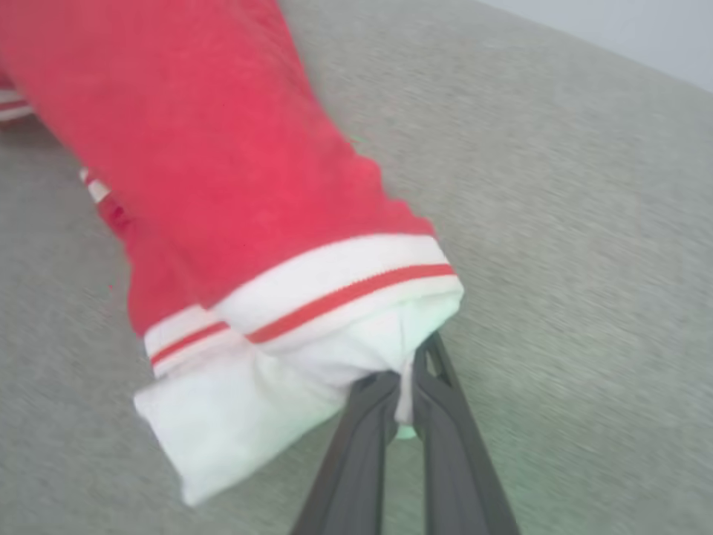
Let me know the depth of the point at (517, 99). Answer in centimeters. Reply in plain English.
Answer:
The distance from the camera to the point at (517, 99) is 20.6 cm.
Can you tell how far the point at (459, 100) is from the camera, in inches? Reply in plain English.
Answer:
From the lens, the point at (459, 100) is about 8.0 in away.
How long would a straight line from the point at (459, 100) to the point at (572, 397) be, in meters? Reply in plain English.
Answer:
The distance separating the point at (459, 100) and the point at (572, 397) is roughly 0.164 m.
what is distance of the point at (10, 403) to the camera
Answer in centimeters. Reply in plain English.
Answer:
The point at (10, 403) has a depth from the camera of 15.7 cm.
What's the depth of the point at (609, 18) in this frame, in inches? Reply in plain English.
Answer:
From the lens, the point at (609, 18) is about 13.4 in away.
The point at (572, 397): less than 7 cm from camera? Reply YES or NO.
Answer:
NO
